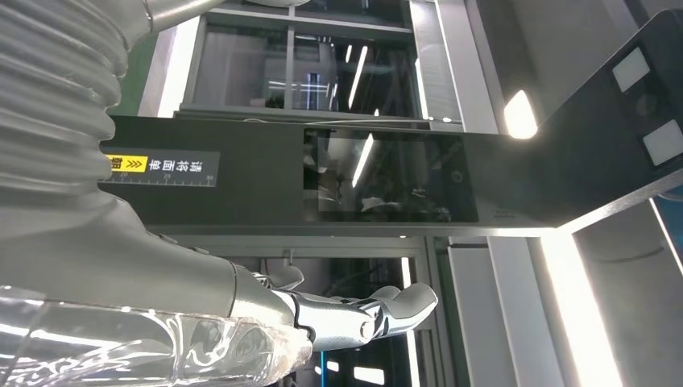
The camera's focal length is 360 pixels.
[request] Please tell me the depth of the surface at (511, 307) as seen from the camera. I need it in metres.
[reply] Roughly 2.667 m from the viewpoint.
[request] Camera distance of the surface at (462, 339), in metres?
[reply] The depth is 2.741 m.
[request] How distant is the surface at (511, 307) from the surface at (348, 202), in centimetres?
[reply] I get 267.0 cm.
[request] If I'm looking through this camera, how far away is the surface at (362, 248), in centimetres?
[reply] It's 327.1 cm away.
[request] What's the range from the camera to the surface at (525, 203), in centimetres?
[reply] The depth is 50.0 cm.
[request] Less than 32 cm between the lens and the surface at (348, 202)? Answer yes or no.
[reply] no
